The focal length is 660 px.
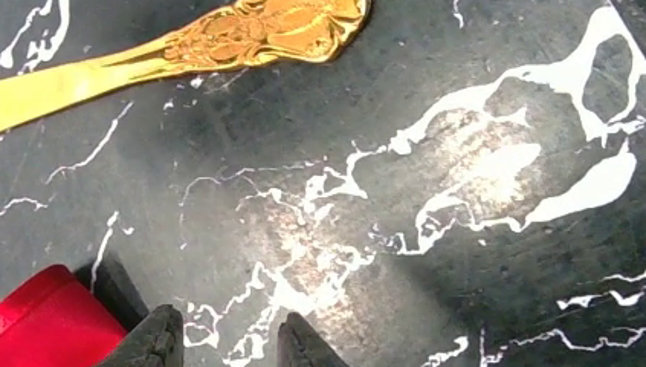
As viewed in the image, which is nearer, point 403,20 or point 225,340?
point 403,20

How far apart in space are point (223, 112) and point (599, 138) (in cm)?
10.4

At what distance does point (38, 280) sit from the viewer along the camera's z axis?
0.212 m

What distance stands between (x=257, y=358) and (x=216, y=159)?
0.209 ft

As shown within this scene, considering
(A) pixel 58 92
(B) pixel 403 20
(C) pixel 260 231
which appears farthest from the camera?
(A) pixel 58 92

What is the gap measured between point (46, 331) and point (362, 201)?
0.374ft

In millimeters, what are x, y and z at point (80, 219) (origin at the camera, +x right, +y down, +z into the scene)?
(-90, 13, 235)

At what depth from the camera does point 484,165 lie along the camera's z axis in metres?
0.170

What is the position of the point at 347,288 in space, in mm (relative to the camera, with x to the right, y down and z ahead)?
(6, 30, 189)

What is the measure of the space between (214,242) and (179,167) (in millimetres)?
27

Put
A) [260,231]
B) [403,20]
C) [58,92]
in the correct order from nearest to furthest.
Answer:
[403,20]
[260,231]
[58,92]

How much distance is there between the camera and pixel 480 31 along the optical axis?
0.556 ft

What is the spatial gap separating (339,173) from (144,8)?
3.45 inches

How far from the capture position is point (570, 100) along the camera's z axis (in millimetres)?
161

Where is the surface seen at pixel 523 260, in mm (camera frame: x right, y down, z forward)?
(48, 19, 168)

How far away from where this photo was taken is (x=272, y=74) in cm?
19.6

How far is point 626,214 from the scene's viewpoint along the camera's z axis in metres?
0.157

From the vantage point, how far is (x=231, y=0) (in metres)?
0.200

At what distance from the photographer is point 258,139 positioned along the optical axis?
0.199 m

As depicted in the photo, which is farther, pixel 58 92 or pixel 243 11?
pixel 58 92

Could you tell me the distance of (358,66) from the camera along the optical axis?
184 millimetres

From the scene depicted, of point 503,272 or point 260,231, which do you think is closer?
point 503,272

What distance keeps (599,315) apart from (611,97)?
0.050 meters
